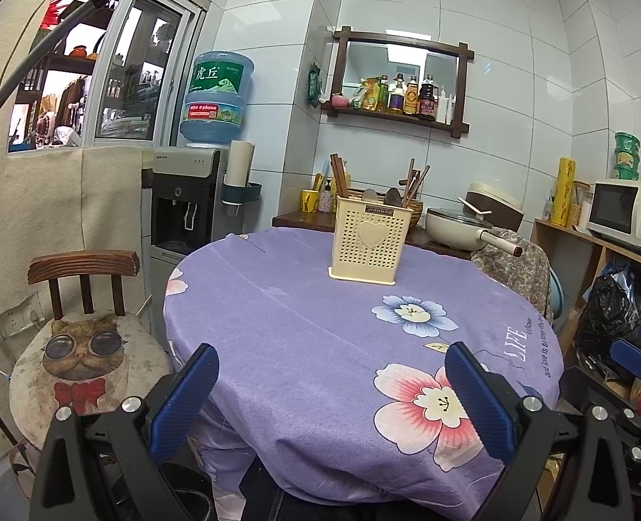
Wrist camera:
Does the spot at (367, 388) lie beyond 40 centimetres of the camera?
no
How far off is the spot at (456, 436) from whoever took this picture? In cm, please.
19.1 centimetres
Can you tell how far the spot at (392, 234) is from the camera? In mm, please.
512 millimetres
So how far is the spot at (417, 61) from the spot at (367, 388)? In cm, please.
158.9 centimetres
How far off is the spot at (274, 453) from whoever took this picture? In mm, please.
204 millimetres
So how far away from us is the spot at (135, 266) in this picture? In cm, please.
44.9 centimetres
